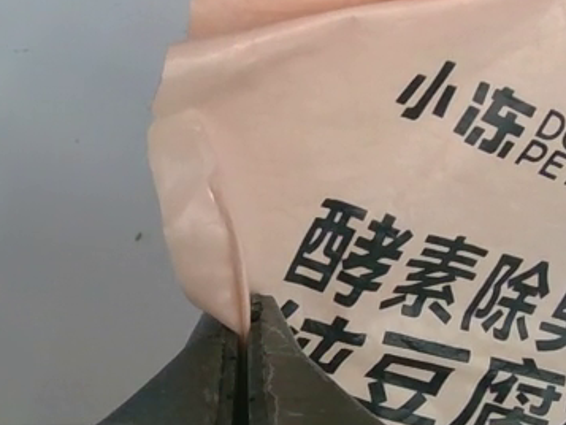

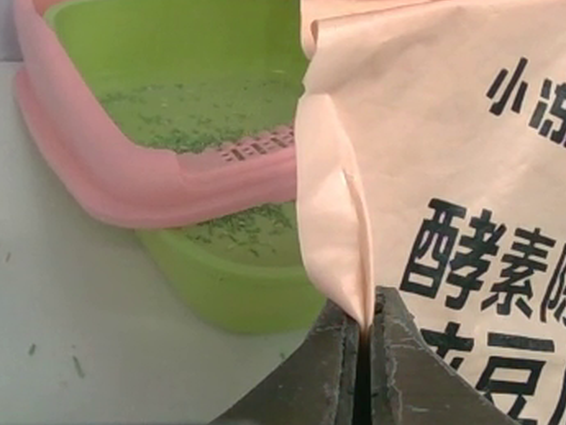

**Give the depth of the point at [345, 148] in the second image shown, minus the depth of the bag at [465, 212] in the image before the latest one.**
-3.4 centimetres

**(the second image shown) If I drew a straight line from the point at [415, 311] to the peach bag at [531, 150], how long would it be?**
4.4 centimetres

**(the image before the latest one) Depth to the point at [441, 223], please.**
15.4 centimetres

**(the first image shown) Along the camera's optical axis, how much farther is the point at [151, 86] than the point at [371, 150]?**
27.6 centimetres

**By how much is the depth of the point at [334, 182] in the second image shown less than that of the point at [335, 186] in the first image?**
2.1 centimetres

